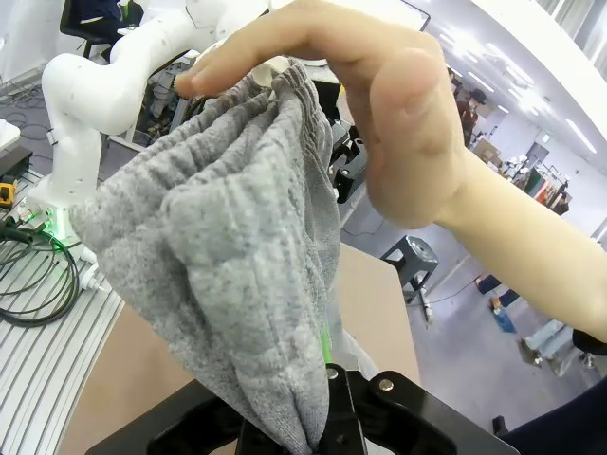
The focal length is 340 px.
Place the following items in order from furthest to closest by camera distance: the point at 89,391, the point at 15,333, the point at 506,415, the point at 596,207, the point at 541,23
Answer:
the point at 596,207 > the point at 541,23 > the point at 506,415 > the point at 15,333 > the point at 89,391

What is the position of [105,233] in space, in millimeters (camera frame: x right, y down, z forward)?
(-43, 0, 66)

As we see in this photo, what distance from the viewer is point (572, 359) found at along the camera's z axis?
2737 millimetres

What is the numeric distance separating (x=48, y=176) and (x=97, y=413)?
529 millimetres

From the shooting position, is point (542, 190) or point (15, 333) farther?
point (542, 190)

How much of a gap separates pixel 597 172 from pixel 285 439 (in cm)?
711.0

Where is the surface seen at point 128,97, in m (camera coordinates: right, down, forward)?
(-0.306, -0.242, 0.513)

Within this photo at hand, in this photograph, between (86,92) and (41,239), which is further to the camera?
(41,239)

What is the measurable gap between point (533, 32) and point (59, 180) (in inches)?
156.86

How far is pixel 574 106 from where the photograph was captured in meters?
3.199

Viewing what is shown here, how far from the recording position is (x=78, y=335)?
0.531 m

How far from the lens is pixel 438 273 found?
9.986 feet

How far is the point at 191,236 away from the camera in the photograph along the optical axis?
59 millimetres

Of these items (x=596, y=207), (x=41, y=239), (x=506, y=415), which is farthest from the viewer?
(x=596, y=207)

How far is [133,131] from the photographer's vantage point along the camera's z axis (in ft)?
7.337

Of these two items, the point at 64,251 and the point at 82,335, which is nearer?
the point at 82,335

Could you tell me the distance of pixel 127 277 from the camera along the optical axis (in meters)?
0.065

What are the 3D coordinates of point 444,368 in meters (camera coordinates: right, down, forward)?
(0.966, 0.913, 2.120)

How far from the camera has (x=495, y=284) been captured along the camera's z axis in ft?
10.309

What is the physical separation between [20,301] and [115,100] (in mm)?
424

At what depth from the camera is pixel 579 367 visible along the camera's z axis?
327.1cm

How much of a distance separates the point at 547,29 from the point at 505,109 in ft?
9.264

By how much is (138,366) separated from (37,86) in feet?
10.683
